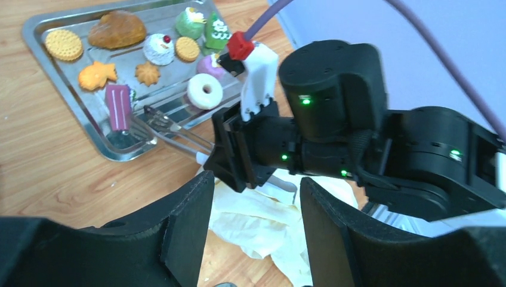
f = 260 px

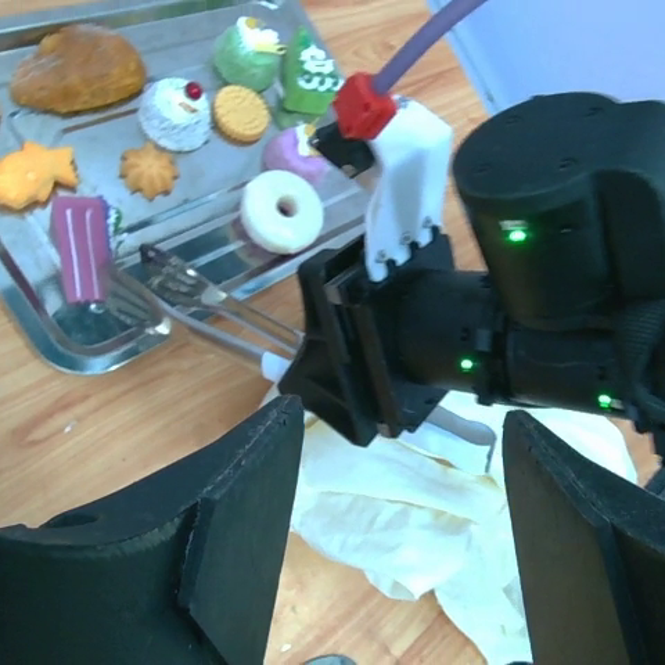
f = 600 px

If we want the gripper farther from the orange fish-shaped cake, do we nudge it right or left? right
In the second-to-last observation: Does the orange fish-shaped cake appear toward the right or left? left
